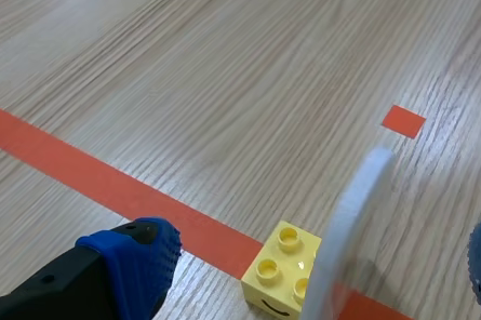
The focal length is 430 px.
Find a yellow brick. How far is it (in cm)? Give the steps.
Pixel: (282, 271)
Endpoints: (264, 311), (303, 231)
Size in the image = √((303 - 264)² + (311 - 231)²) = 89 px
Actual size ≈ 3.5 cm
Depth = focal length · actual size / size in the image = 430 · 3.5 / 89 = 16.9 cm
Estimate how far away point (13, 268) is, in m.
0.18
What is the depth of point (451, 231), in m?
0.20
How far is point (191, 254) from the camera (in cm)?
18.6
